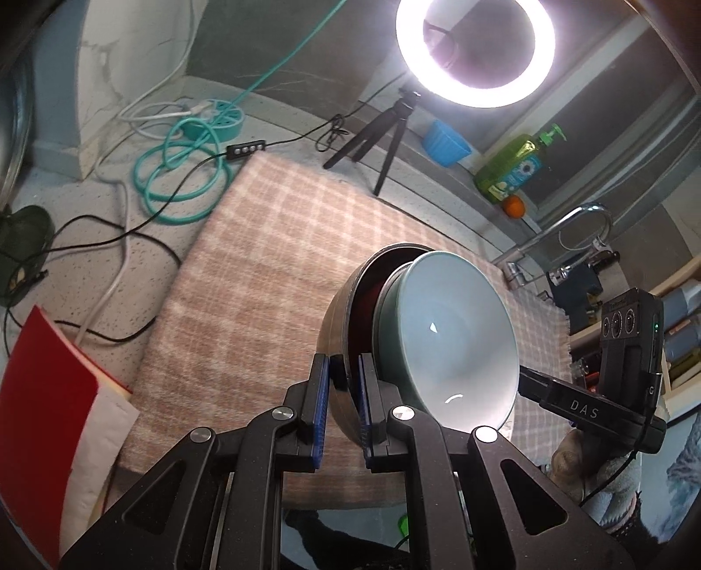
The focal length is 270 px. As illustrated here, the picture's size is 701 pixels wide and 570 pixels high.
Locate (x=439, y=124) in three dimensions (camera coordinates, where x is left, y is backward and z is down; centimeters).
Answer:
(-21.3, -50.7, -38.2)

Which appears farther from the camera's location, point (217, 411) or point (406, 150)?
point (406, 150)

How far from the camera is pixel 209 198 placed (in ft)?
0.974

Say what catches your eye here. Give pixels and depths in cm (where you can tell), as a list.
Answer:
- checked cloth (272, 246): 27.7 cm
- pale teal bowl (451, 333): 16.1 cm
- steel bowl (335, 316): 14.0 cm
- red folder (44, 395)
- ring light (476, 48)

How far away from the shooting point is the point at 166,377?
171mm

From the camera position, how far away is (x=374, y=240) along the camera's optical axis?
1.191 feet

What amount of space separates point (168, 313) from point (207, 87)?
18.08 inches

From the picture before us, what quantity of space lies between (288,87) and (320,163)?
170mm

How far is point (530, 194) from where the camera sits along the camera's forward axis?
2.305ft

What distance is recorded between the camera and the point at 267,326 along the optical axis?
9.35 inches

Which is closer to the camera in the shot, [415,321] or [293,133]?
[415,321]

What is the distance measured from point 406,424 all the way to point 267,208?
0.286 metres

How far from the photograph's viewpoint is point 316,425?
0.076 meters

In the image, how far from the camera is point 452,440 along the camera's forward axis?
0.239 feet

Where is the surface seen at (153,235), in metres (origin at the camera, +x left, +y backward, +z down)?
(0.215, -0.240, -0.062)

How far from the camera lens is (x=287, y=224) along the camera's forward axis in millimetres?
301

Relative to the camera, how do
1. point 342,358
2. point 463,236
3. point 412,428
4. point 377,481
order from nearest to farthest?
point 412,428 → point 342,358 → point 377,481 → point 463,236

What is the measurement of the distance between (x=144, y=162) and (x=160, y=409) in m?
0.323
